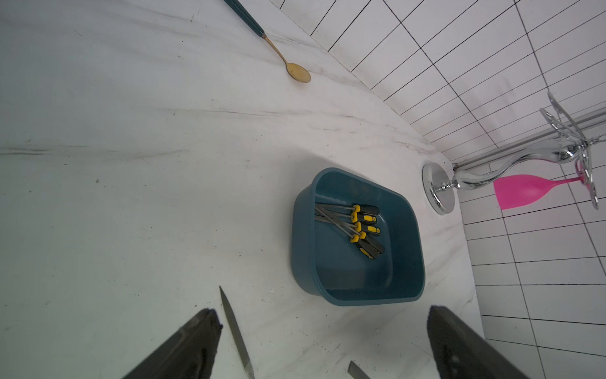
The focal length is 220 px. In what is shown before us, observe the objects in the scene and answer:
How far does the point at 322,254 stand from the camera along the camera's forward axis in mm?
334

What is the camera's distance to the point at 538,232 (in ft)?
1.983

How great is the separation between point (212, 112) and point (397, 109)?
1.785ft

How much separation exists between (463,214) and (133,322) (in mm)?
936

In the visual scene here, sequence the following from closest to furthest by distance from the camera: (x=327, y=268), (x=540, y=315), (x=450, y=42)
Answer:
(x=327, y=268) → (x=450, y=42) → (x=540, y=315)

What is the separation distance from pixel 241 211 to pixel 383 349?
0.313 meters

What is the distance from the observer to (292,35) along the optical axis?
445mm

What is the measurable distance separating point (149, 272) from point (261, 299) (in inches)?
4.65

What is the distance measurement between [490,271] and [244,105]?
83.8 centimetres

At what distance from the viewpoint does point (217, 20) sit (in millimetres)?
345

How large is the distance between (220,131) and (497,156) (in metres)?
0.900

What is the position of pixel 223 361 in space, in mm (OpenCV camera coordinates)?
(-79, 162, 229)

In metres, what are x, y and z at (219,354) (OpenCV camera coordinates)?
(-0.083, 0.155, 0.228)

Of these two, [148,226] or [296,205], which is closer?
[148,226]

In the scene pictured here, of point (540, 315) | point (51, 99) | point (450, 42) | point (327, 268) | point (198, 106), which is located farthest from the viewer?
point (540, 315)

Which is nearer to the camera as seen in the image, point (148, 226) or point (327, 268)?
point (148, 226)

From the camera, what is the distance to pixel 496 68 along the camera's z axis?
510mm

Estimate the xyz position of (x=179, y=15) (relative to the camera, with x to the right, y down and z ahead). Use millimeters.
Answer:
(-163, -217, 309)

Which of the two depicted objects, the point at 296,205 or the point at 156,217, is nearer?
the point at 156,217

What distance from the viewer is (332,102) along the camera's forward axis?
1.525ft

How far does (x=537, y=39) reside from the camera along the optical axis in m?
0.446

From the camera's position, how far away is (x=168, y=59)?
28.3cm

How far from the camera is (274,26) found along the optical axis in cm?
42.1
